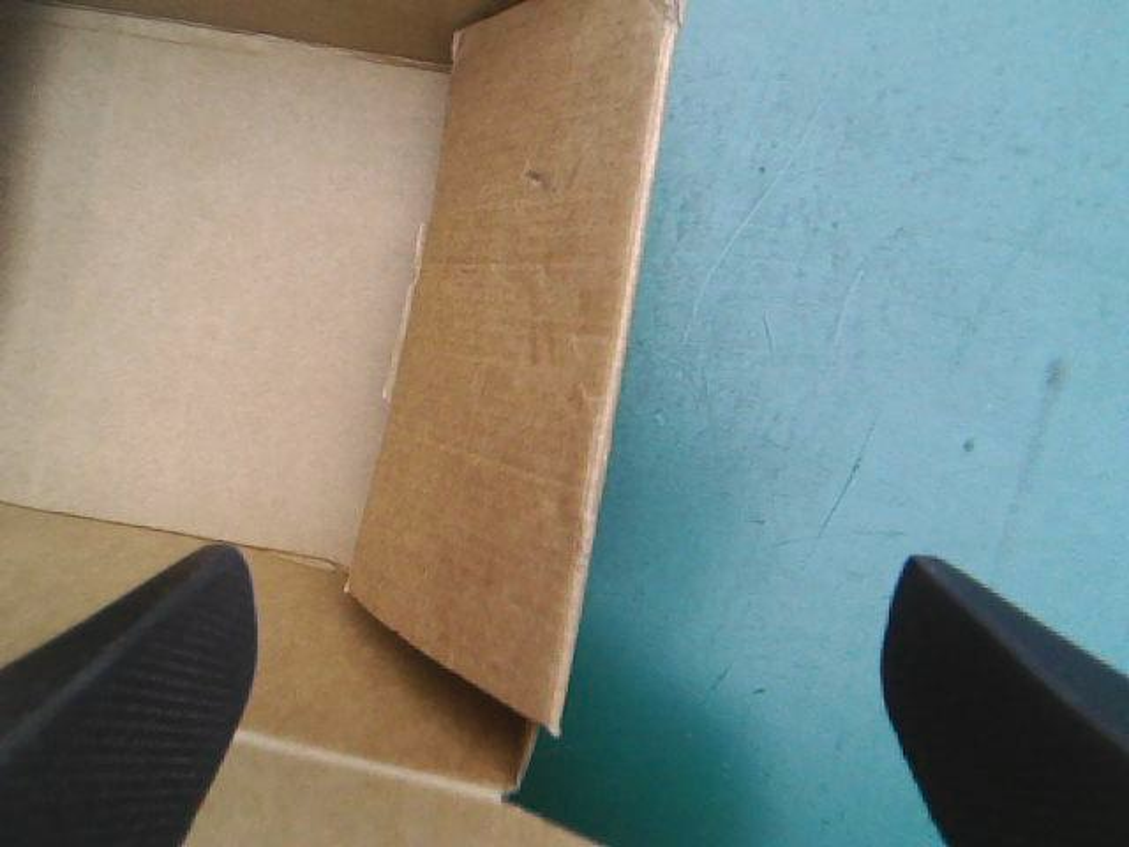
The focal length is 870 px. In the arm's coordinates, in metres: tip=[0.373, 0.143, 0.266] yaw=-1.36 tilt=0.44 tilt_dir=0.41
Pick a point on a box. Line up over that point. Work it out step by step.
Box: pixel (323, 242)
Going straight down, the gripper lands at: (591, 560)
Error right in the picture ≈ -0.103 m
Error up in the picture ≈ 0.093 m
Picture right, in the arm's axes = (cos(yaw), sin(yaw)) = (cos(-1.36), sin(-1.36)) = (0.209, -0.978)
Picture up, in the arm's axes = (-sin(yaw), cos(yaw)) = (0.978, 0.209)
Move = error right · picture right + error up · picture up = -0.103 · (0.209, -0.978) + 0.093 · (0.978, 0.209) = (0.069, 0.120) m
Target = tip + move = (0.373, 0.143) + (0.069, 0.120) = (0.442, 0.263) m
Distance to move = √(0.069² + 0.120²) = 0.138 m
Lined up already (within 0.02 m)? 0.138 ≥ 0.02, so no
